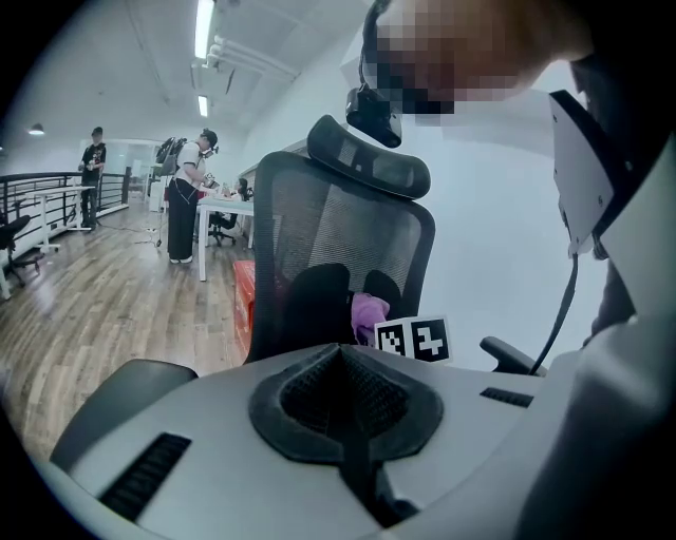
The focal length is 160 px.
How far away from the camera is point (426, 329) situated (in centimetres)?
17.4

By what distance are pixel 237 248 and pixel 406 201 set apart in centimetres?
259.2

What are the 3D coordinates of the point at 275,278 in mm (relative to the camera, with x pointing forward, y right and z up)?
(300, -122, -22)

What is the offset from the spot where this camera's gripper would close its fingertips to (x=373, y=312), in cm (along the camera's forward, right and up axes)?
(21.9, 6.9, -4.3)

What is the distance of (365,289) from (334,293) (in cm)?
8.6

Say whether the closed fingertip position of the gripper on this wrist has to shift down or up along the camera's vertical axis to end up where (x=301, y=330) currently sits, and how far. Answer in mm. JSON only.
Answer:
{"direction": "down", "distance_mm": 82}

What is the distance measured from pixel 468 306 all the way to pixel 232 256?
2.472m

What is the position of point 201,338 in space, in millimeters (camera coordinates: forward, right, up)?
(801, -891, -461)

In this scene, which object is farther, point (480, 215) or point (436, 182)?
point (436, 182)

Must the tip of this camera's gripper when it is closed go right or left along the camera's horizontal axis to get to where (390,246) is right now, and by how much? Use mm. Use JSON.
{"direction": "right", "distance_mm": 138}

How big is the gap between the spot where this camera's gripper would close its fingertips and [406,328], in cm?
10.2

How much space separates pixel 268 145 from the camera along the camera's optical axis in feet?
5.697

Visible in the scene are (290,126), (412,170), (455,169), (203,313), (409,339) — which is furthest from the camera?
(290,126)

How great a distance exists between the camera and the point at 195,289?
1165 millimetres

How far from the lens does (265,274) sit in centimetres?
29.3

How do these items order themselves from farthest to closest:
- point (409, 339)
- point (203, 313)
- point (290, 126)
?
1. point (290, 126)
2. point (203, 313)
3. point (409, 339)

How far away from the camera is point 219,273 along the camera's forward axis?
152.4cm

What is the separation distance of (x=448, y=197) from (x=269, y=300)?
0.703 metres

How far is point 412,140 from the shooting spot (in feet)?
1.516

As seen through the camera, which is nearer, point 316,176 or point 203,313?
point 316,176

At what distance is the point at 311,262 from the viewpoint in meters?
0.331

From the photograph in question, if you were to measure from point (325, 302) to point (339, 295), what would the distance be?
0.036 meters

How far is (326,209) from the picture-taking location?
34.7cm

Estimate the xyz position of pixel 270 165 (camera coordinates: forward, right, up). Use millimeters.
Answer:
(291, -142, 221)

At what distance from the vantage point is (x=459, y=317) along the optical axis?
50.1 centimetres

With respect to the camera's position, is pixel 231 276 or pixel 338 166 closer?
pixel 338 166

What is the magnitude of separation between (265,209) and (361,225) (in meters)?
0.225
